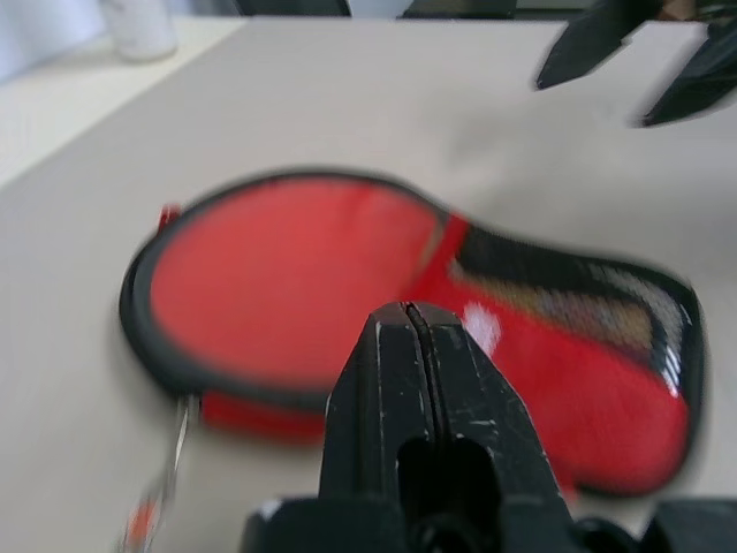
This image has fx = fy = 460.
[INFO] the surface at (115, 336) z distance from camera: 0.224 m.
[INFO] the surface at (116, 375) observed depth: 0.208 m.
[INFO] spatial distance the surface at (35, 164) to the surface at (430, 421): 0.431 m.
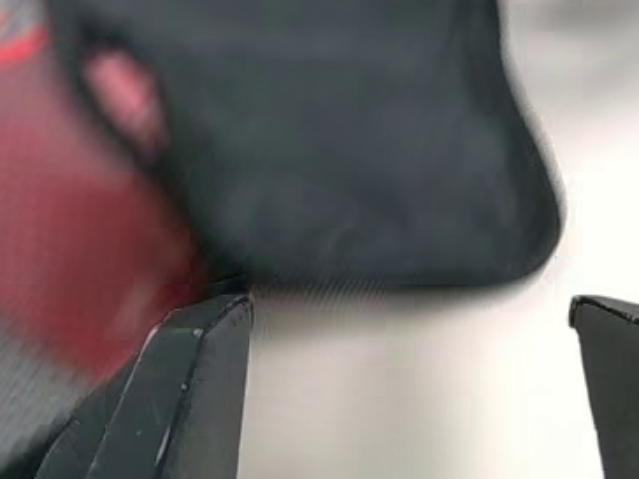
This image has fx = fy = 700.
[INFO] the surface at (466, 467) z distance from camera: 0.148 m.
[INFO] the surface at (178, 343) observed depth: 0.077 m.
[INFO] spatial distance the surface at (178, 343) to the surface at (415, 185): 0.131 m.
